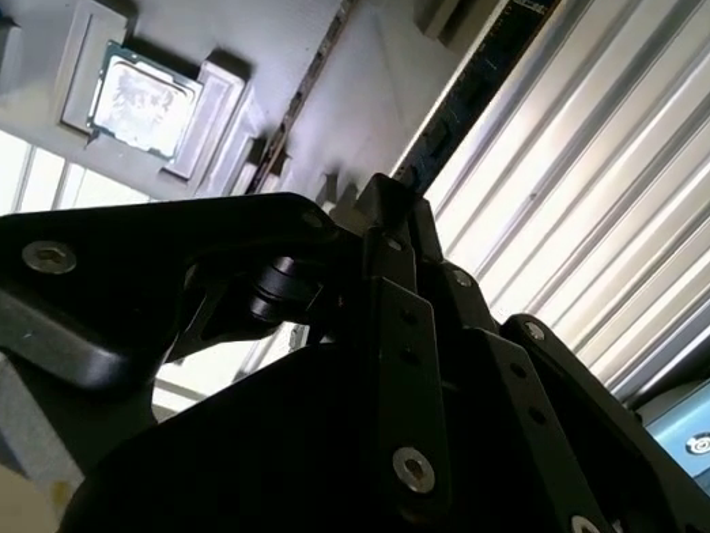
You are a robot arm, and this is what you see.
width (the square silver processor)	37 mm
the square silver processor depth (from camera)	211 mm
